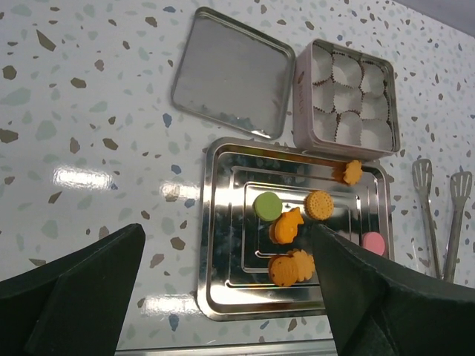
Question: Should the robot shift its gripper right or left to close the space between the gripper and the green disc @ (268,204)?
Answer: Right

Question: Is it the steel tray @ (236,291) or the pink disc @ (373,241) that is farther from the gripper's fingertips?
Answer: The pink disc

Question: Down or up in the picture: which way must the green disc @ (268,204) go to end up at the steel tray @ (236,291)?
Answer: Down

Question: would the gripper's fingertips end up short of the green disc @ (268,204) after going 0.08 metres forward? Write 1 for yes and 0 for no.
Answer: 1

